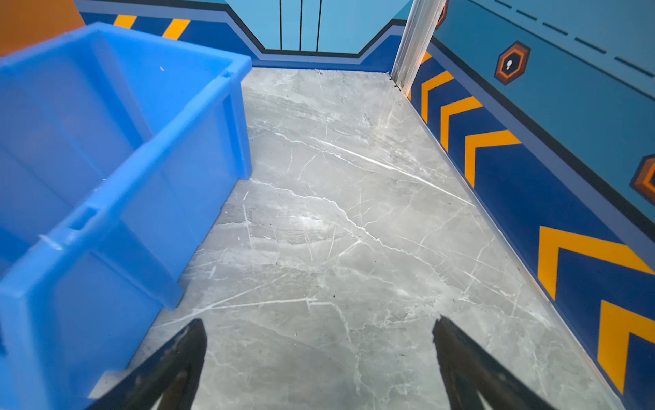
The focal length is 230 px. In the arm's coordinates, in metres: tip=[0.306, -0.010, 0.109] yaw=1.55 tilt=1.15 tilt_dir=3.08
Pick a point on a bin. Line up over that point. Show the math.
Bin: pixel (130, 130)
Going straight down, the gripper lands at: (304, 361)
Error right in the image ~ -0.204 m
Error up in the image ~ 0.201 m
Image right, in the arm's axes = (cos(yaw), sin(yaw)) = (cos(1.55), sin(1.55)) = (0.021, 1.000)
Image up, in the arm's axes = (-sin(yaw), cos(yaw)) = (-1.000, 0.021)
Move = error right * image right + error up * image up = -0.204 * (0.021, 1.000) + 0.201 * (-1.000, 0.021) = (-0.205, -0.200) m
New position = tip + move = (0.306, -0.010) + (-0.205, -0.200) = (0.101, -0.210) m
Distance to move = sqrt((-0.205)**2 + (-0.200)**2) = 0.286 m
Lined up before the move (within 0.02 m)? 0.286 >= 0.02, so no
